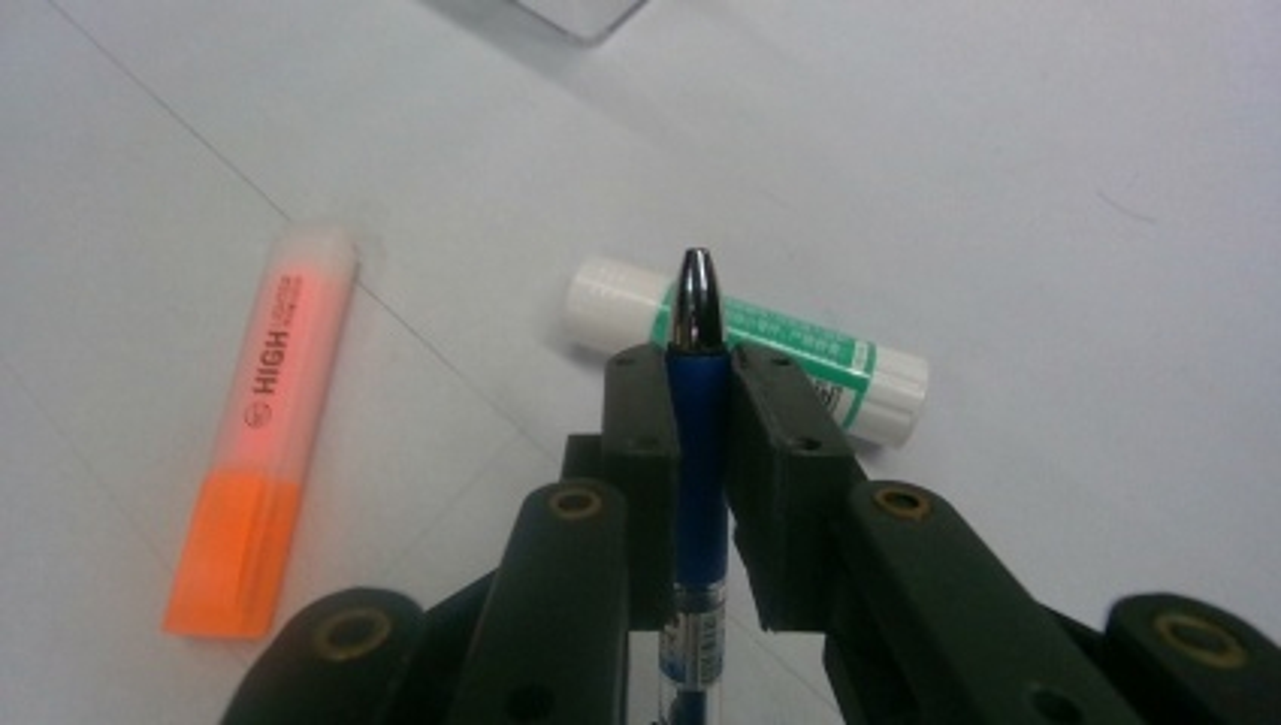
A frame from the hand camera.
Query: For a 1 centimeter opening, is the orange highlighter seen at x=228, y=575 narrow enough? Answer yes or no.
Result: No
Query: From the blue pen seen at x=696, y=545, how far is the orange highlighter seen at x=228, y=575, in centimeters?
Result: approx 13.3 centimeters
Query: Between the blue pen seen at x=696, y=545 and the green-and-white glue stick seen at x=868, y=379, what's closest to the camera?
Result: Pretty sure it's the blue pen.
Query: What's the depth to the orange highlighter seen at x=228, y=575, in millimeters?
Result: Its depth is about 164 millimeters.
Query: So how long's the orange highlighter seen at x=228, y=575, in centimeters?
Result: Around 11.7 centimeters, longest side.
